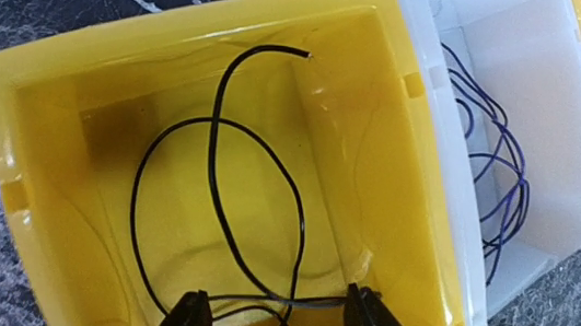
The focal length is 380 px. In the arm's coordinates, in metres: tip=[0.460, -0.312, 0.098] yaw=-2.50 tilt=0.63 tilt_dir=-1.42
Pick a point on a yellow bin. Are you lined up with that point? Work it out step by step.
Yellow bin: at (334, 126)
Where the gripper would land if lowered straight down: (226, 249)
Offset right in the image: about 0.043 m
Offset up in the image: about 0.054 m
Image right, in the arm's axes = (cos(yaw), sin(yaw)) = (cos(-2.50), sin(-2.50)) = (-0.801, -0.598)
Image up, in the arm's axes = (-sin(yaw), cos(yaw)) = (0.598, -0.801)
Move = offset right * image right + offset up * image up = 0.043 * (-0.801, -0.598) + 0.054 * (0.598, -0.801) = (-0.002, -0.069) m
Target = tip + move = (0.460, -0.312) + (-0.002, -0.069) = (0.458, -0.381) m
Length of the move = sqrt((-0.002)^2 + (-0.069)^2) = 0.069 m
Lined up (within 0.02 m)? 0.069 >= 0.02, so no
